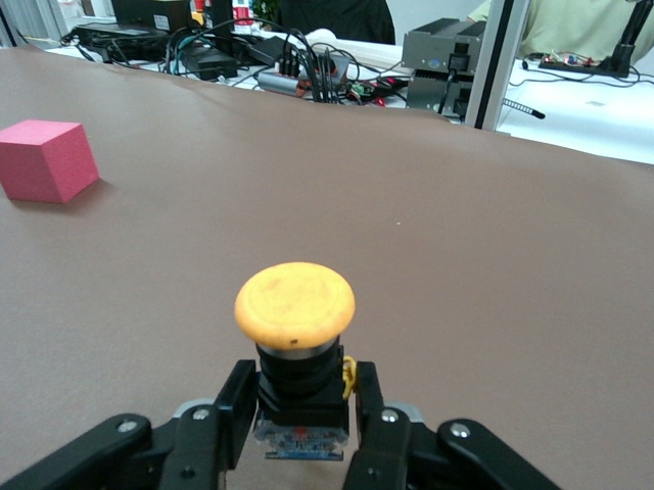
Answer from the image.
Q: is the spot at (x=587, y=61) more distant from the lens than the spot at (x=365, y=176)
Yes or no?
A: Yes.
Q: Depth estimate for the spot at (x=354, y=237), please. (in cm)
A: 34.3 centimeters or so.
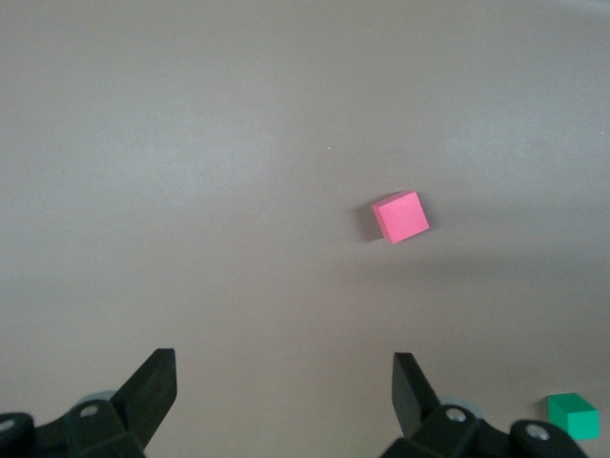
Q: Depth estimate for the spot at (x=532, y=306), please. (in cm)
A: 62.2 centimeters or so.
